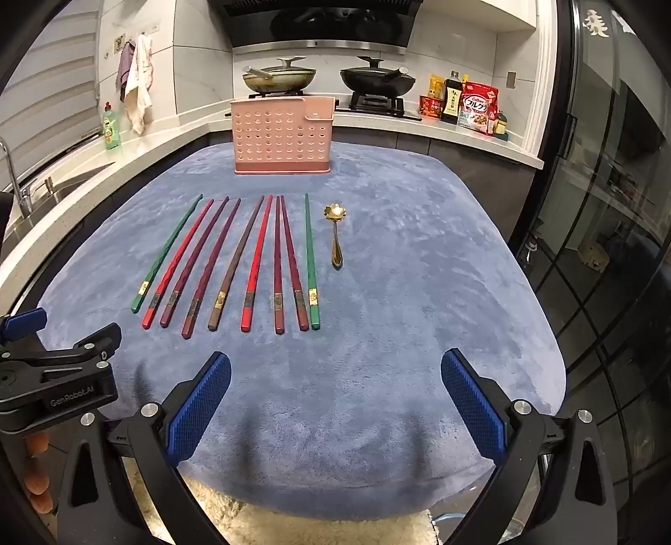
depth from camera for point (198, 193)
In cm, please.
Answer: Approximately 38.1 centimetres
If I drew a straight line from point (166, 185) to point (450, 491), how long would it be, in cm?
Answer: Approximately 61.1 centimetres
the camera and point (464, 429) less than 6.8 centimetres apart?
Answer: No
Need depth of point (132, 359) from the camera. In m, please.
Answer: Approximately 0.165 metres
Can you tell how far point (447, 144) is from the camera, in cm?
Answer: Approximately 77.6 centimetres
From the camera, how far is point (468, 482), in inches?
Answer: Approximately 4.7 inches
